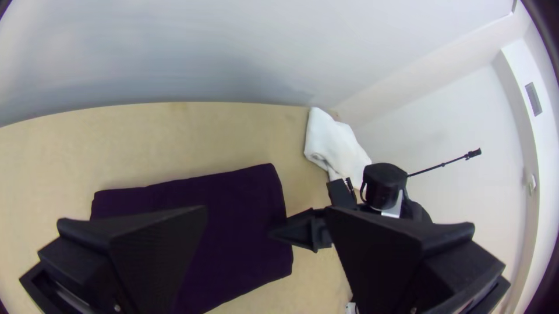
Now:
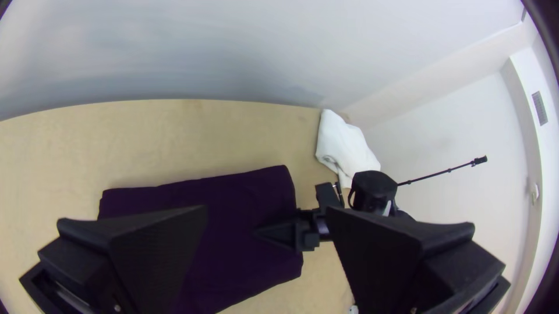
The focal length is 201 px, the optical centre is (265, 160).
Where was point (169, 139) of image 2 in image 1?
[157, 141]
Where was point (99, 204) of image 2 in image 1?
[91, 206]
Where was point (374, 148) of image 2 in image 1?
[365, 145]
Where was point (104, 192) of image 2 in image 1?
[95, 193]
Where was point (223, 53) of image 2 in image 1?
[210, 55]
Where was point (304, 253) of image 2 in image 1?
[295, 250]
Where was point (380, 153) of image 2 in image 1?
[371, 150]
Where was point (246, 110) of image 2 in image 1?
[233, 110]
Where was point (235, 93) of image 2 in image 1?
[223, 95]
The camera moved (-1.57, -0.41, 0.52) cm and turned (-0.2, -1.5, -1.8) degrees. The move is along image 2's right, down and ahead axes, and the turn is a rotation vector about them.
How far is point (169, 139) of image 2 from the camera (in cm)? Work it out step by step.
Match in image 1: (157, 141)
Lens distortion: too large to triangulate
Estimated depth ≈ 32.2 cm
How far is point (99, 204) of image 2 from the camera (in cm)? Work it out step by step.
Match in image 1: (91, 206)
Lens distortion: too large to triangulate
Estimated depth ≈ 22.1 cm
